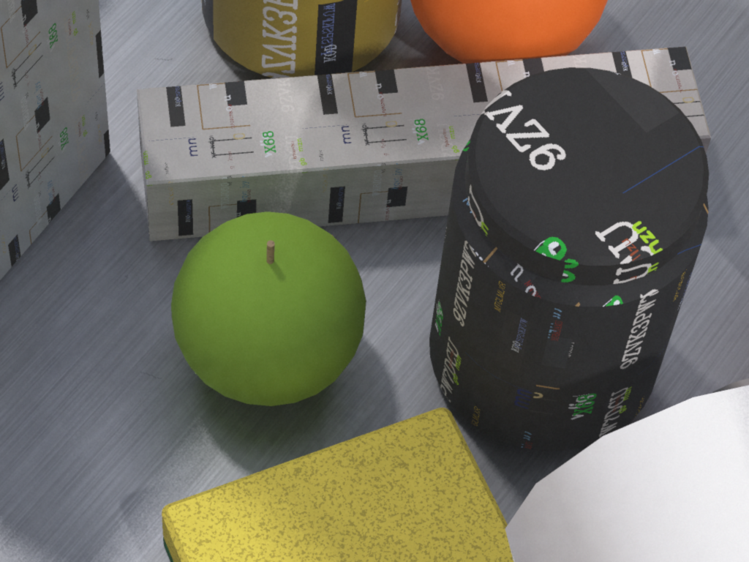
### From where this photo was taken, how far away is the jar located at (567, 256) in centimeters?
Roughly 64.5 centimetres.

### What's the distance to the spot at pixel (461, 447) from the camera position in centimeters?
Roughly 71.5 centimetres.

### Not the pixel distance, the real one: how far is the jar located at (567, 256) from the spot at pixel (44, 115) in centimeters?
Roughly 19.5 centimetres.

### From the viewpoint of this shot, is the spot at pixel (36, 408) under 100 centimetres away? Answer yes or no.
Yes.

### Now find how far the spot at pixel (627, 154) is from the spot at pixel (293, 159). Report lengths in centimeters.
Roughly 14.0 centimetres.

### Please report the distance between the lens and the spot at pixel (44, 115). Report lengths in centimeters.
Roughly 73.3 centimetres.

